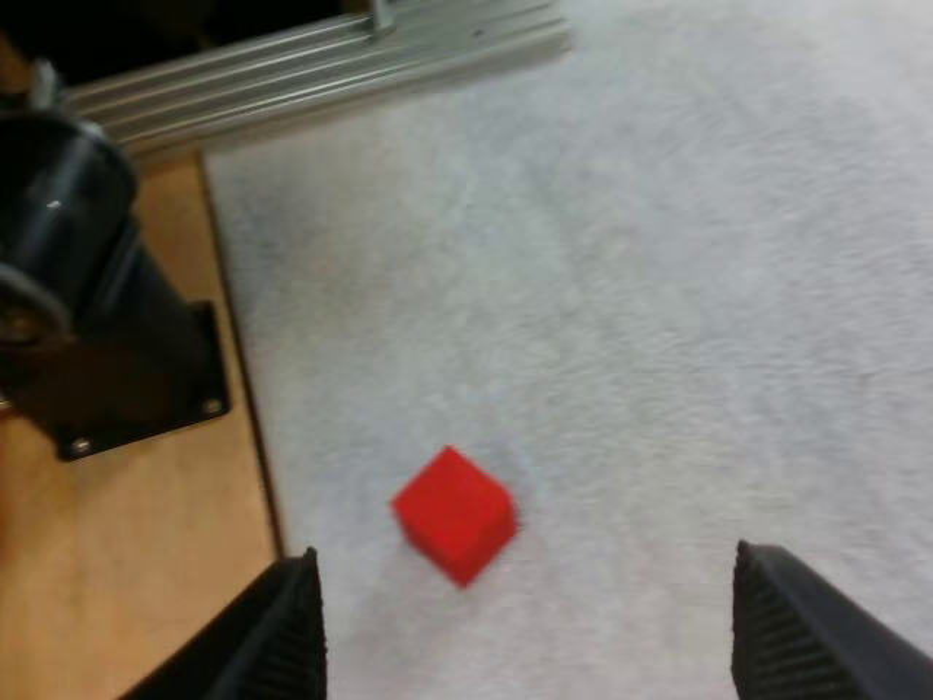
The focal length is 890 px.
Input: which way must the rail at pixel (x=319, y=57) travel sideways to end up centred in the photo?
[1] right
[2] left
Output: 1
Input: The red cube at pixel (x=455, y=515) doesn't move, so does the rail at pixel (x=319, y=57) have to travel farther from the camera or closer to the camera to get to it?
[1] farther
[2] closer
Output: 2
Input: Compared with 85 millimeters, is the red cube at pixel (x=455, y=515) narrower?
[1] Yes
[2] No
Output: 1
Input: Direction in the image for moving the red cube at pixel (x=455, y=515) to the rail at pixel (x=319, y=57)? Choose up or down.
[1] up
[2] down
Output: 1
